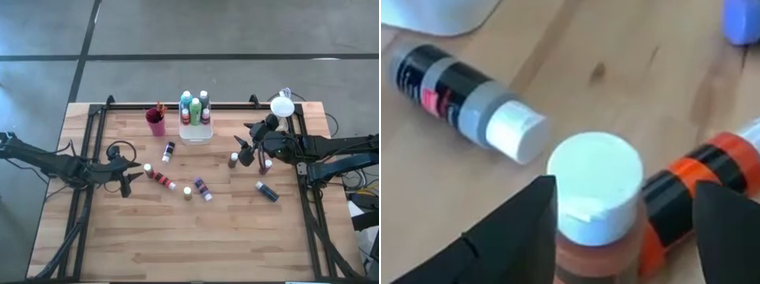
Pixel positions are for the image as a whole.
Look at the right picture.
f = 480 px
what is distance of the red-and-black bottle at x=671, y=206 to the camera 20.1cm.
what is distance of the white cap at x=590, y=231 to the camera 13.6cm.
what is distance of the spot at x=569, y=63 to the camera 30.4cm.
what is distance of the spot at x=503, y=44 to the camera 31.8cm.
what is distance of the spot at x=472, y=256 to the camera 7.0cm.
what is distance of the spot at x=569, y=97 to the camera 28.6cm.
